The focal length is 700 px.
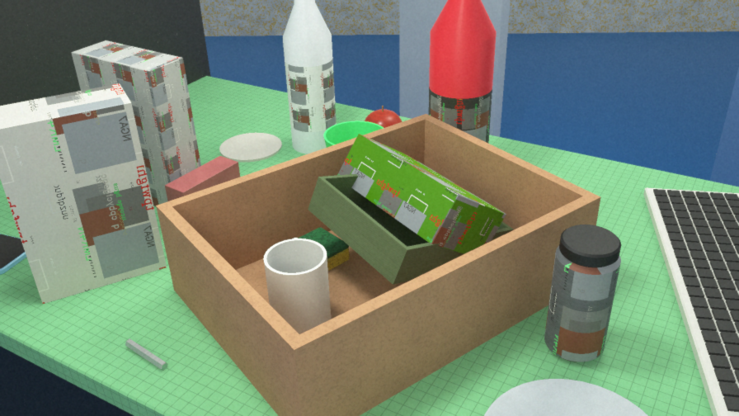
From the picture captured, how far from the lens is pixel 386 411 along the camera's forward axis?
685mm

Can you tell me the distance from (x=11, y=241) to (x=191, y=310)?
309 mm

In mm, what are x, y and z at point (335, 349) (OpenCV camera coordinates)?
(-30, 124, 620)

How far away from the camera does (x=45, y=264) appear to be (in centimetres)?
82.0

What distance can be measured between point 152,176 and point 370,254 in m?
0.394

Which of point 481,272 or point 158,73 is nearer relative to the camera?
point 481,272

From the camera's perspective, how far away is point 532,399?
676mm

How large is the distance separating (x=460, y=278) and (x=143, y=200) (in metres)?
0.398

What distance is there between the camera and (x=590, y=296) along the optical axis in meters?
0.683

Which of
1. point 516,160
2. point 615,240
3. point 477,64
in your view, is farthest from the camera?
point 477,64

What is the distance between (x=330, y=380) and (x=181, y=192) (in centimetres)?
42.5

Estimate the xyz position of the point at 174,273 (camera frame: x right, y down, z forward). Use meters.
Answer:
(-0.230, 0.077, 0.831)

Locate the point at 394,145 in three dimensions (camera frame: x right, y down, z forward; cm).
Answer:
(3.4, -8.5, 96.5)

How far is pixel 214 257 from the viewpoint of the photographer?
0.706 metres

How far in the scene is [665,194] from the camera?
990mm

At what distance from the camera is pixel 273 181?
2.839ft

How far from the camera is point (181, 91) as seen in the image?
954mm

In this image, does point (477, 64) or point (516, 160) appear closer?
point (516, 160)

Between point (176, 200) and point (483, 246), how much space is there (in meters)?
0.351

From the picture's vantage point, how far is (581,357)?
0.724 m

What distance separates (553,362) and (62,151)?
57.5 cm

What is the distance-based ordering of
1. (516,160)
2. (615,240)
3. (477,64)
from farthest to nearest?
(477,64)
(516,160)
(615,240)
